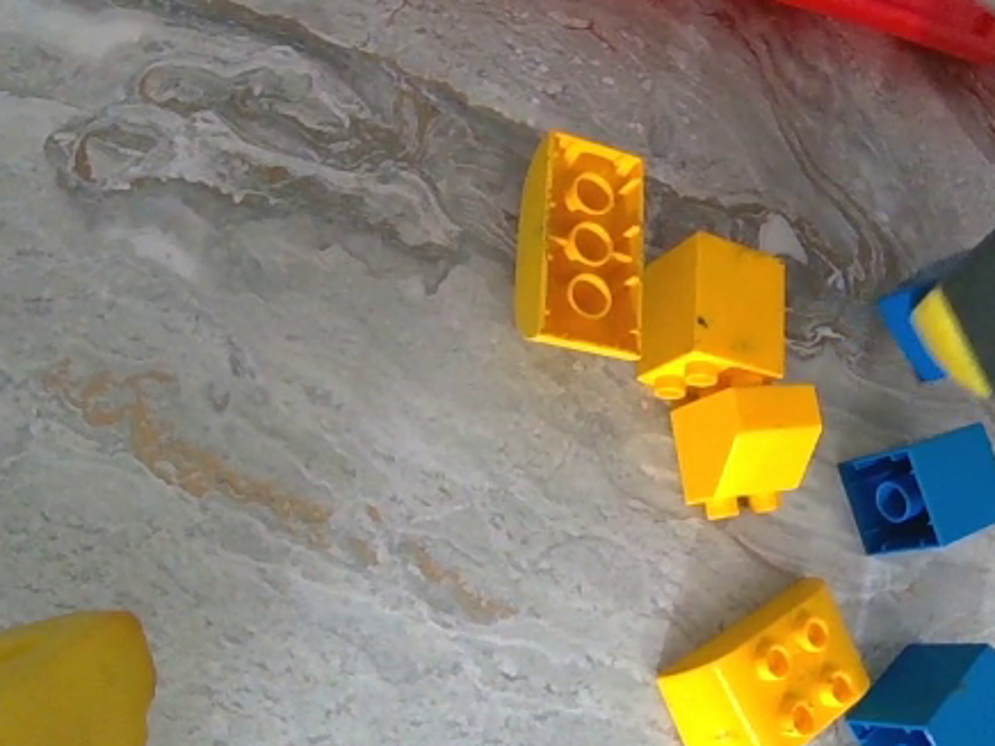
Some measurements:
To slide the blue lego @ (945, 728) away from the orange lego @ (713, 290), which way should I push it, left or right, from the camera's view?
Answer:
right
With y measured upward from the image's bottom edge, is the y of the yellow brick @ (774, 678) greater than the y of the orange lego @ (713, 290)?
Answer:
no
Of the orange lego @ (713, 290) or the blue lego @ (945, 728), which one would someone be wrong to call the one on the left in this photo?
Answer:
the blue lego
Which half, bottom or top, does the yellow brick @ (774, 678) occupy after the frame is given a three-quarter turn clockwise?
Answer:
top
